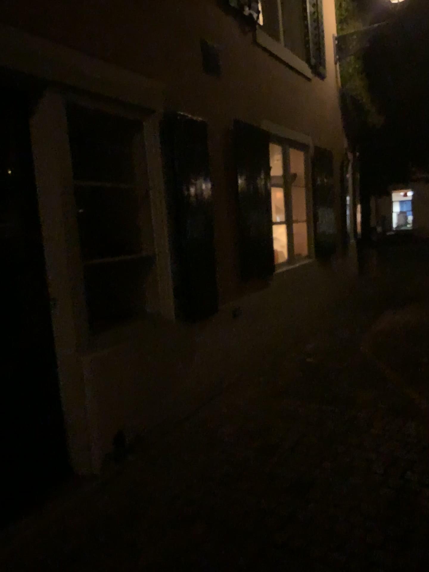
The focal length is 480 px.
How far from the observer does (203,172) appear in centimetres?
363

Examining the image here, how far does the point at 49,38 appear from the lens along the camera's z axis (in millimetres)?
2545

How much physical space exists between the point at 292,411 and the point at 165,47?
111 inches

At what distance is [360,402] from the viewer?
3670 millimetres

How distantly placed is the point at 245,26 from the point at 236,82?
0.77 meters

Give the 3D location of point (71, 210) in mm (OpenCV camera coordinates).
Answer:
(-818, -401, 2775)

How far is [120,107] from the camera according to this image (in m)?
3.13

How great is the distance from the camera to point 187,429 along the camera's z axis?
11.2 feet

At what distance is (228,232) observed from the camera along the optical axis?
169 inches

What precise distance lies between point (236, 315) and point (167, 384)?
3.90 feet

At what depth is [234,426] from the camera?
3393 millimetres

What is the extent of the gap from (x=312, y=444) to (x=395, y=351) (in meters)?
2.02

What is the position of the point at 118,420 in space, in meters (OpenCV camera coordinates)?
(-0.58, 0.86, 2.95)

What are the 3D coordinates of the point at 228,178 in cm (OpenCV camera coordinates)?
(13, -90, 431)

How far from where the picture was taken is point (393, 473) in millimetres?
2723

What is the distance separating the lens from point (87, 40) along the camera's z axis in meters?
2.79

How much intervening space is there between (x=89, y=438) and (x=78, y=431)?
77 millimetres

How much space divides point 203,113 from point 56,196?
5.74 ft
